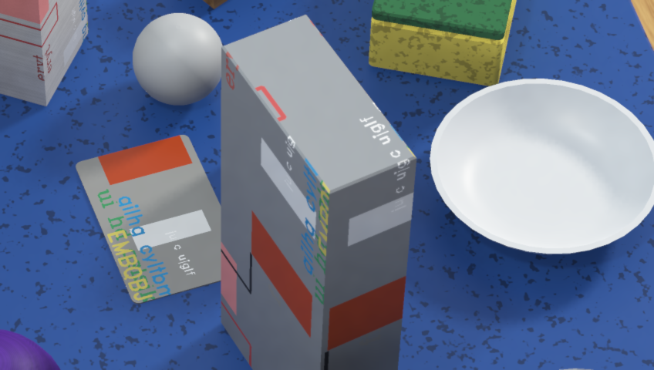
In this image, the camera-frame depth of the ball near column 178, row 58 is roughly 1148mm.
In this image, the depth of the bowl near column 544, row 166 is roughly 1157mm.
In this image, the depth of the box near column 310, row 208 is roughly 944mm.
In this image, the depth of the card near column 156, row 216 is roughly 1134mm.
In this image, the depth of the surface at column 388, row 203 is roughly 945mm.
